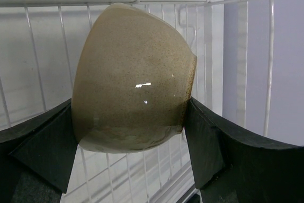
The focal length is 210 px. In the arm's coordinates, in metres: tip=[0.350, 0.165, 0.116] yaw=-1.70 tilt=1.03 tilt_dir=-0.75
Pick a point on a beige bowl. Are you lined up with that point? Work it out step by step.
Beige bowl: pixel (131, 86)
Going straight down, the gripper lands at: (132, 100)
Gap right in the image ≈ -0.023 m
Gap up in the image ≈ 0.016 m
Image right, in the arm's axes = (cos(yaw), sin(yaw)) = (cos(-1.70), sin(-1.70)) = (-0.129, -0.992)
Image up, in the arm's axes = (-sin(yaw), cos(yaw)) = (0.992, -0.129)
Move = gap right × image right + gap up × image up = -0.023 × (-0.129, -0.992) + 0.016 × (0.992, -0.129) = (0.019, 0.021) m
Target = tip + move = (0.350, 0.165) + (0.019, 0.021) = (0.369, 0.186) m
Distance to move = √(0.019² + 0.021²) = 0.028 m
Lined up (within 0.02 m)? 0.028 ≥ 0.02, so no
